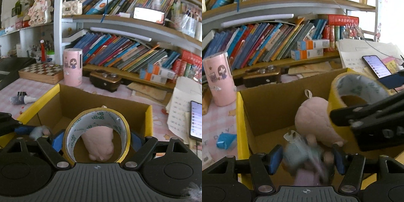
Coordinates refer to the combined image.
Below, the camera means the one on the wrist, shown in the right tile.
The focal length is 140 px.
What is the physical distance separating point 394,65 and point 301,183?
57.8 centimetres

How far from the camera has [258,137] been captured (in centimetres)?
29.4

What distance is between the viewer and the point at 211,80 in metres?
0.361

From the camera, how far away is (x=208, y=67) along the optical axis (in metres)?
0.340

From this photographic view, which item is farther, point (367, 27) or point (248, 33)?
point (367, 27)

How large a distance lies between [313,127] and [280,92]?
91 millimetres

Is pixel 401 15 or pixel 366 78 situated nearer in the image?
pixel 366 78

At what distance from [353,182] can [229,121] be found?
369mm

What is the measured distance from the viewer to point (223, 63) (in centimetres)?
36.4

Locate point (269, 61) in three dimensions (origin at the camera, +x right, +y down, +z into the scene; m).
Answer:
(-0.155, -0.186, 0.632)

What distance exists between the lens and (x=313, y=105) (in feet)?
0.825

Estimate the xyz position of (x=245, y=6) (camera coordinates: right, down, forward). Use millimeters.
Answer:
(-232, -384, 443)

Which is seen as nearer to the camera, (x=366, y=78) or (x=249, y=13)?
(x=366, y=78)

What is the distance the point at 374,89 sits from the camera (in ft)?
0.586

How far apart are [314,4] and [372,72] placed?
42.1 centimetres

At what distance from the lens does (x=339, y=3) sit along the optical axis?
1.794 feet

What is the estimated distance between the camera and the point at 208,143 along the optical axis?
28.1cm
